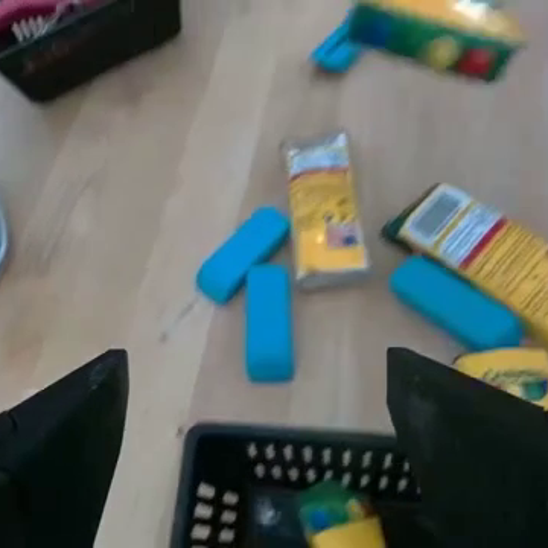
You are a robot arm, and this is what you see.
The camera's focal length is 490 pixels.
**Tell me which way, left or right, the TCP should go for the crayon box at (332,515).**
right

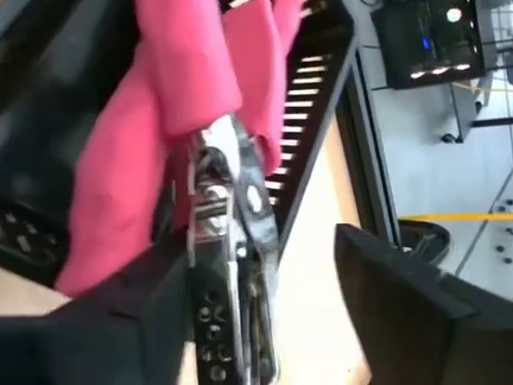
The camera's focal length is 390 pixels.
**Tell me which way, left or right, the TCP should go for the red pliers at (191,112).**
left

